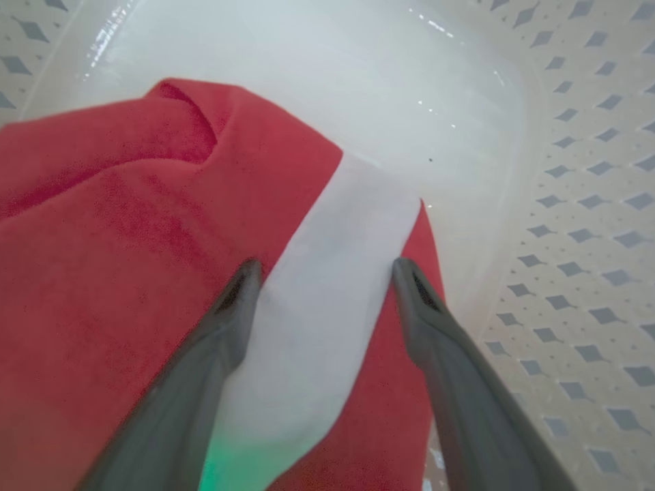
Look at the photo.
(1) Distance between point (502, 157) and point (509, 161) please
(in millimeters) A rough figure will do.
Solution: 3
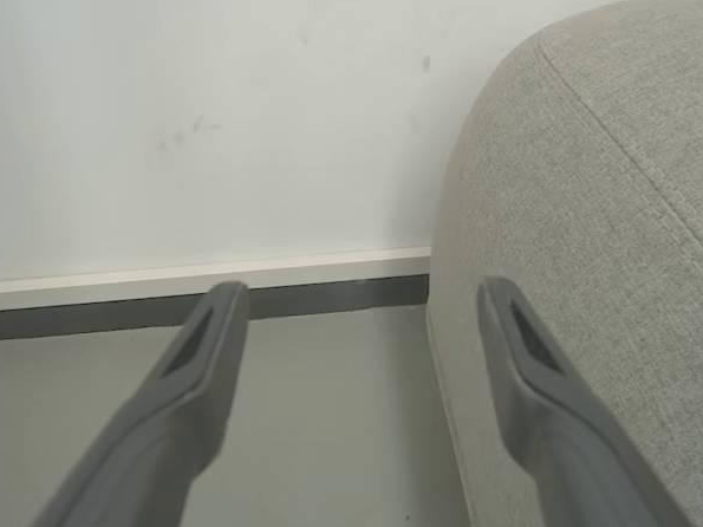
(2) Distance between point (18, 500) and the pale wall at (39, 50) please
(in millimeters) A rough figure will do.
Solution: 332
